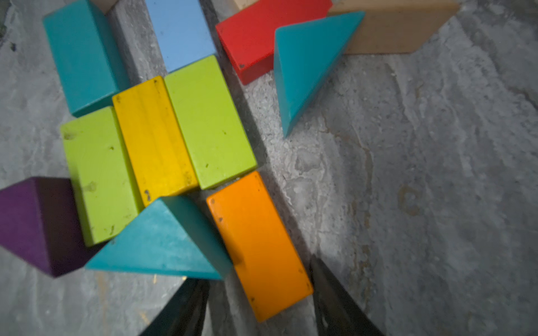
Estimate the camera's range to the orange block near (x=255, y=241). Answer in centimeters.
Roughly 8.5cm
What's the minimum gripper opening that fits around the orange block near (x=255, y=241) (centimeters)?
Roughly 2.7cm
